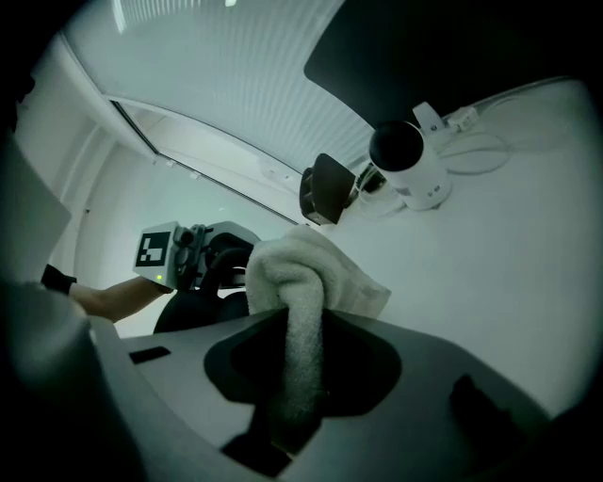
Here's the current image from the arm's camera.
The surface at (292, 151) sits 48.5 cm from the camera.
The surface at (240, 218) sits 142.5 cm from the camera.
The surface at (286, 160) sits 54.7 cm from the camera.
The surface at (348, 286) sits 10.7 cm from the camera.
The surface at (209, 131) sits 47.1 cm from the camera.
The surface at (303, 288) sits 9.6 cm from the camera.
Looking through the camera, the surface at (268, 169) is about 166.7 cm away.
